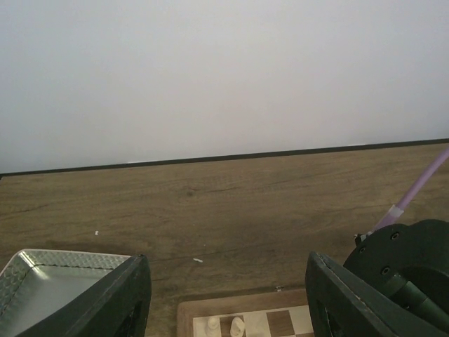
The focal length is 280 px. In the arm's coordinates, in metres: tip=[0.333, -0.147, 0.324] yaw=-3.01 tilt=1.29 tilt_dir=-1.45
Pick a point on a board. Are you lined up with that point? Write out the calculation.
Board: pixel (279, 314)
Spot straight below the gripper: below the picture
Offset right in the picture ≈ 0.080 m
Offset up in the picture ≈ 0.098 m
Picture right, in the arm's axes = (cos(yaw), sin(yaw)) = (cos(-3.01), sin(-3.01)) = (-0.991, -0.131)
Picture up, in the arm's axes = (-sin(yaw), cos(yaw)) = (0.131, -0.991)
Move = offset right * picture right + offset up * picture up = 0.080 * (-0.991, -0.131) + 0.098 * (0.131, -0.991) = (-0.066, -0.108) m
New position = tip + move = (0.333, -0.147) + (-0.066, -0.108) = (0.267, -0.255) m
Length of the move = sqrt((-0.066)^2 + (-0.108)^2) = 0.127 m
Lined up (within 0.02 m)? 0.127 >= 0.02, so no
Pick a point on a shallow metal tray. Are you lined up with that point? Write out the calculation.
Shallow metal tray: pixel (41, 280)
Spot straight below the gripper: below the picture
Offset right in the picture ≈ -0.267 m
Offset up in the picture ≈ 0.152 m
Picture right, in the arm's axes = (cos(yaw), sin(yaw)) = (cos(-3.01), sin(-3.01)) = (-0.991, -0.131)
Picture up, in the arm's axes = (-sin(yaw), cos(yaw)) = (0.131, -0.991)
Move = offset right * picture right + offset up * picture up = -0.267 * (-0.991, -0.131) + 0.152 * (0.131, -0.991) = (0.285, -0.116) m
New position = tip + move = (0.333, -0.147) + (0.285, -0.116) = (0.618, -0.263) m
Length of the move = sqrt(0.285^2 + (-0.116)^2) = 0.308 m
Lined up (within 0.02 m)? 0.308 >= 0.02, so no
